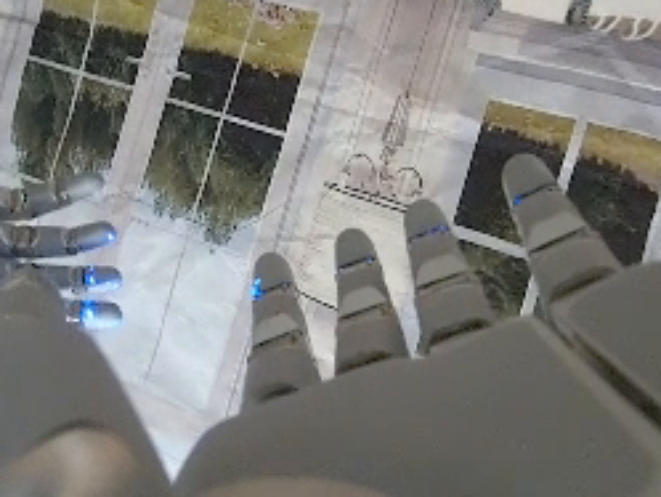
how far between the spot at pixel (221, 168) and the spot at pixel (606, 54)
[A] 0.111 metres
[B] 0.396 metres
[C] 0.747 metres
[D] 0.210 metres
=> B
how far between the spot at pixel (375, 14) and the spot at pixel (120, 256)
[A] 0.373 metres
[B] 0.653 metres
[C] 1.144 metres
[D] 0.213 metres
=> A
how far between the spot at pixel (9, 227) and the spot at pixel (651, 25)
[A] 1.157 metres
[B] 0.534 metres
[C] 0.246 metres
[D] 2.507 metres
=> B
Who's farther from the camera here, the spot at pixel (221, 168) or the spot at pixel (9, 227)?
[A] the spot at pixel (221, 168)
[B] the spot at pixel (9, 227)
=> A
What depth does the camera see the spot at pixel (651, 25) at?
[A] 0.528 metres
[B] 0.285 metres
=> A
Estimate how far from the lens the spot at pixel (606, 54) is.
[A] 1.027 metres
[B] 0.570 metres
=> B
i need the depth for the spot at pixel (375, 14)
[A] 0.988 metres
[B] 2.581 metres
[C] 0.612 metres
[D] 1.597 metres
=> C
